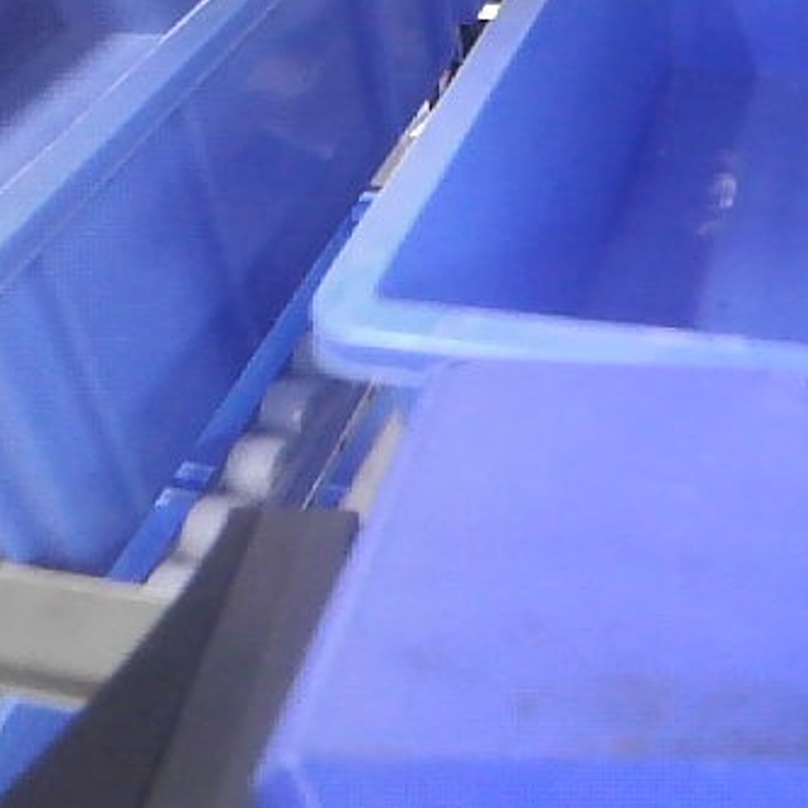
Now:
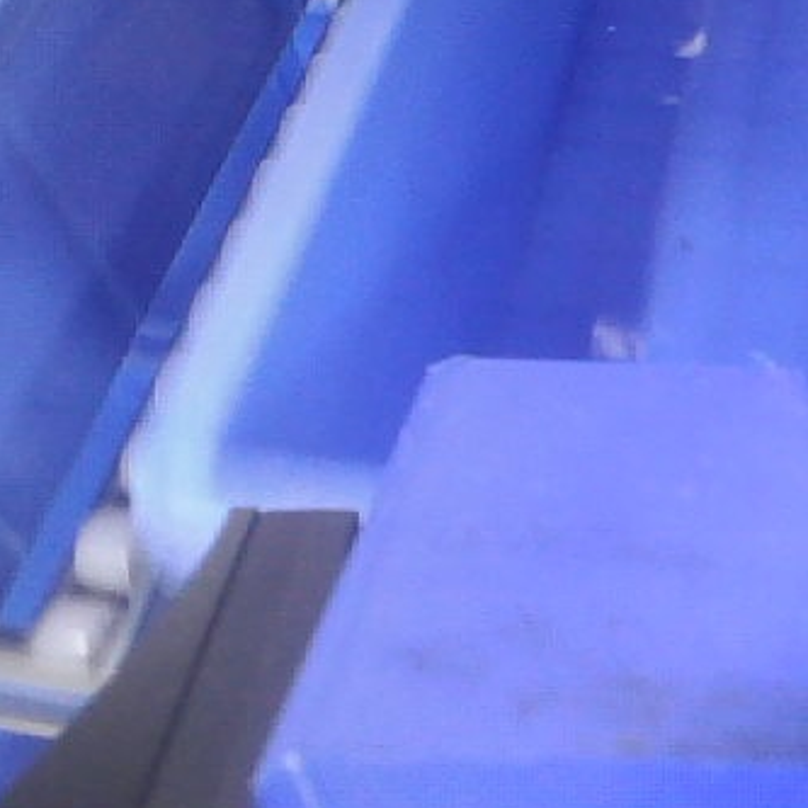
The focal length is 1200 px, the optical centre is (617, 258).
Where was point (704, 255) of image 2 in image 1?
[740, 318]
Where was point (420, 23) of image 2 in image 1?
[526, 73]
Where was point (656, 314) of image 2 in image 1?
hidden
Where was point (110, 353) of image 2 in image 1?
[230, 369]
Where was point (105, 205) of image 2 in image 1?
[244, 239]
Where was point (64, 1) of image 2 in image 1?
[241, 64]
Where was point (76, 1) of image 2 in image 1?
[249, 67]
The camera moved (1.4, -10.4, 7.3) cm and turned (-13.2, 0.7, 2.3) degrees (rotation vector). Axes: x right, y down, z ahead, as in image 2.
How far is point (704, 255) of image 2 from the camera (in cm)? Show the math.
Match in image 1: (740, 318)
Lens distortion: small
Without the rotation = (740, 318) rotated by (13.2, -0.7, -2.3) degrees = (724, 34)
Shift in y = 34 - 255 = -221 px
Pixels from centre = 34 - 258 = -224 px
Depth = (focal length * move down - pixels from centre * move ahead) / shift = (1200 * (-10.4) - (-224) * 7.3) / (-221) = (-12480 - (-1635.2)) / (-221) = -10844.8 / (-221) = 49.1 cm
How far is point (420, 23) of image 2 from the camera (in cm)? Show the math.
Match in image 1: (526, 73)
Lens distortion: small
Without the rotation = (526, 73) rotated by (13.2, -0.7, -2.3) degrees = (491, -222)
Shift in y = -222 - 23 = -245 px
Pixels from centre = -222 - 258 = -480 px
Depth = (focal length * move down - pixels from centre * move ahead) / shift = (1200 * (-10.4) - (-480) * 7.3) / (-245) = (-12480 - (-3504)) / (-245) = -8976 / (-245) = 36.6 cm
